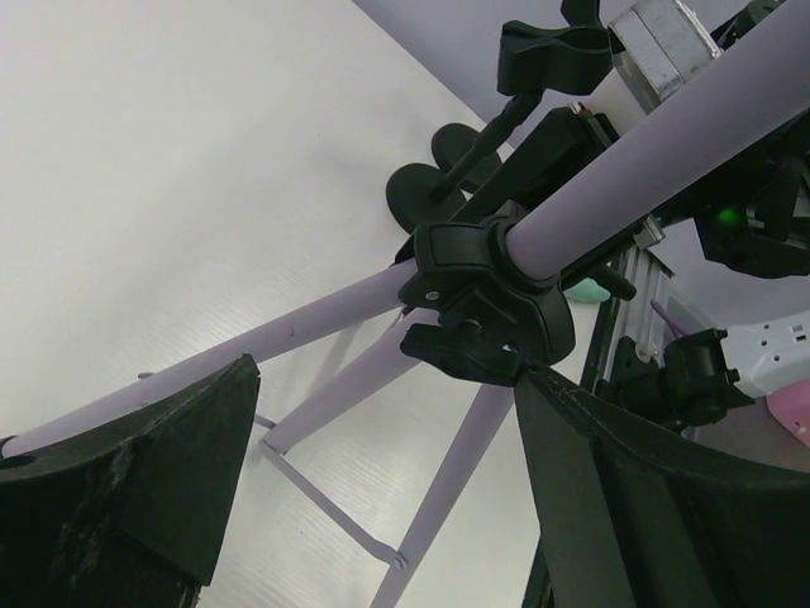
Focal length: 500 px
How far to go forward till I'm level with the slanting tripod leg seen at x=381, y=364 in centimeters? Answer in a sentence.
Measured along the approach axis, the fingertips are short of the slanting tripod leg seen at x=381, y=364 by 4.3 centimetres.
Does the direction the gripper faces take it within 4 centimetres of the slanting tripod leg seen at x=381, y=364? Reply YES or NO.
NO
